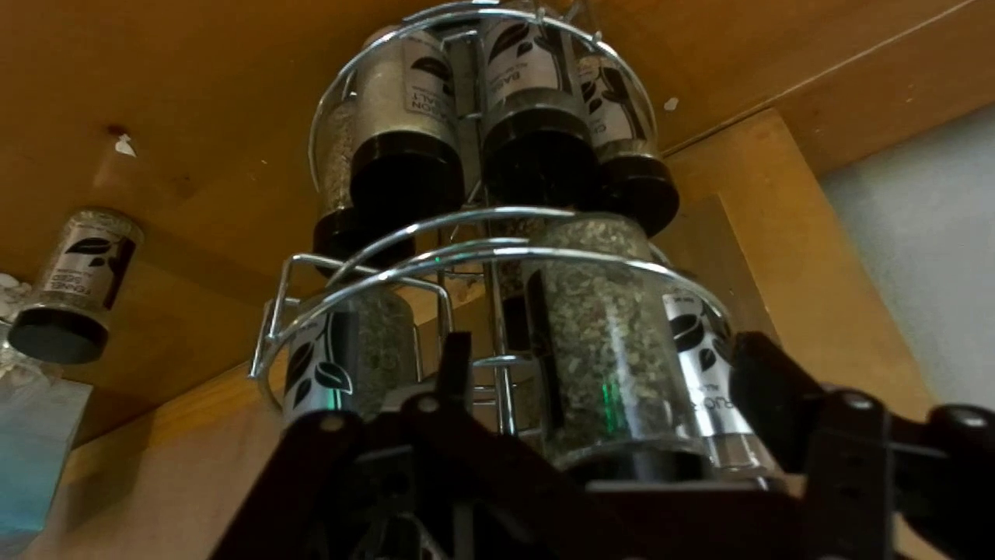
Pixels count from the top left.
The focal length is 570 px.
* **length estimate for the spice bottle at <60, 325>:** 10 centimeters
